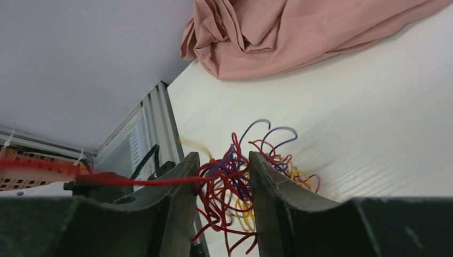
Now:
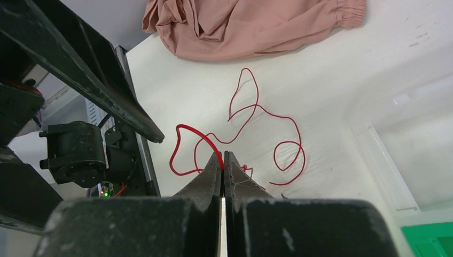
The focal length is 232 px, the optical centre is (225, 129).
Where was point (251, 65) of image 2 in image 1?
[322, 71]
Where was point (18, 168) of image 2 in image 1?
moved
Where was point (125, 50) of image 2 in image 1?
[167, 84]
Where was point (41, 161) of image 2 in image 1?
hidden
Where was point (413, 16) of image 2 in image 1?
out of view
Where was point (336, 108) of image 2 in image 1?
out of view
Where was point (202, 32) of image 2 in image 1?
[248, 44]
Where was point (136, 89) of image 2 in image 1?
[178, 125]
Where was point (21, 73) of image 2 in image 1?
moved
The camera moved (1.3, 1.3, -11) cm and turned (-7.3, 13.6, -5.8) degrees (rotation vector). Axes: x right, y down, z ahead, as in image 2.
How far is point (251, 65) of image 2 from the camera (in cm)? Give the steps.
In image 1: (322, 71)
Lens distortion: small
Without the rotation = (322, 71) rotated by (7.3, -13.6, 5.8) degrees = (271, 51)
Parallax in x = 271 - 251 = 20 px
Pixels from centre = 271 - 225 = 46 px
Depth = (focal length · move right - pixels from centre · move ahead) / parallax = (232 · 1.3 - 46 · (-11)) / 20 = (301.6 - (-506)) / 20 = 807.6 / 20 = 40.4 cm
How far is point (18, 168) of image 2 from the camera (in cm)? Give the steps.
In image 1: it moved, so can't triangulate
Depth ≈ 13.3 cm
